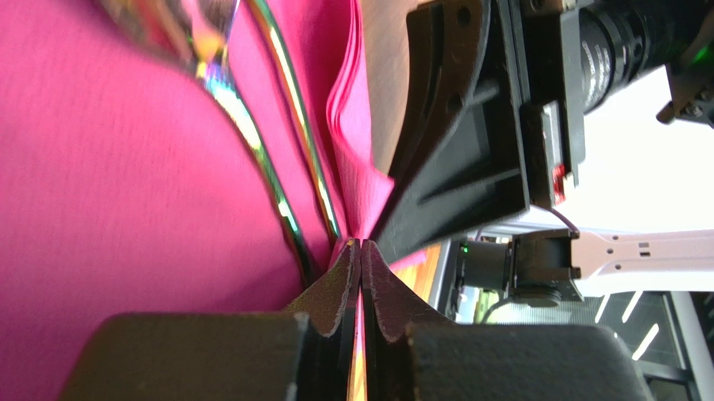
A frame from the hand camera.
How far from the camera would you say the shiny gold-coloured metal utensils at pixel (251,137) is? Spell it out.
ninety-one millimetres
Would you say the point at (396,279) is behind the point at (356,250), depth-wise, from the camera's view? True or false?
false
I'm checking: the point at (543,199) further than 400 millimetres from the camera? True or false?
false
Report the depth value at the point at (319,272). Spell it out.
one hundred thirty-one millimetres
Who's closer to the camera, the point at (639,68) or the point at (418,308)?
the point at (418,308)
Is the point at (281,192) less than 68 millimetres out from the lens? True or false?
false
